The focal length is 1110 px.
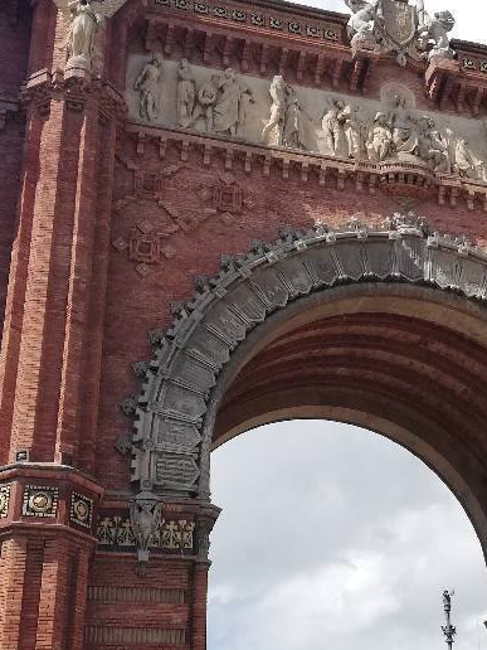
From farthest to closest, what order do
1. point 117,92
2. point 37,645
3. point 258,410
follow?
point 258,410 → point 117,92 → point 37,645

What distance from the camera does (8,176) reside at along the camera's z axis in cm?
1976

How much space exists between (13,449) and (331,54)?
35.2 ft

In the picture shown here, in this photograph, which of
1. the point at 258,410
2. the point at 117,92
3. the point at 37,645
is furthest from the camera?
the point at 258,410

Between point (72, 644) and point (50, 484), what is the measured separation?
87.3 inches

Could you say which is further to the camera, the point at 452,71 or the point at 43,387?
the point at 452,71

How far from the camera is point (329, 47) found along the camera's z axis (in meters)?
22.5

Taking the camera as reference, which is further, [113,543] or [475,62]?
[475,62]

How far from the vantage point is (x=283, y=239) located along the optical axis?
2028 centimetres

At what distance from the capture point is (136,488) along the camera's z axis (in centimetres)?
1730

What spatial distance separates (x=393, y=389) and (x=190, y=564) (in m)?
9.13

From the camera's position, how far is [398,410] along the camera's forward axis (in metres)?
25.3

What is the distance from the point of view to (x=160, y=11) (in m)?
21.8

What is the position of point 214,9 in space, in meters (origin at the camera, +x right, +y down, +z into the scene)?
(-0.53, -6.14, 22.30)

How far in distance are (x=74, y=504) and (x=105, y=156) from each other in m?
6.46

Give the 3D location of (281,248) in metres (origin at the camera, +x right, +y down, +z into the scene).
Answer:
(0.69, -1.36, 20.08)

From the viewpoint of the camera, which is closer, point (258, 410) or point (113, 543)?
point (113, 543)

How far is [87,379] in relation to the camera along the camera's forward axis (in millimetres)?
17342

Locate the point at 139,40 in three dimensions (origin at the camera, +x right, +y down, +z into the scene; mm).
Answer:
(-1938, -5361, 21765)

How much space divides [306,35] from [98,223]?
21.9ft

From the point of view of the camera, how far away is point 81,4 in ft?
65.6

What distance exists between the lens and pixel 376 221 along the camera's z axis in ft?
69.6

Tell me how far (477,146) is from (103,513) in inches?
439
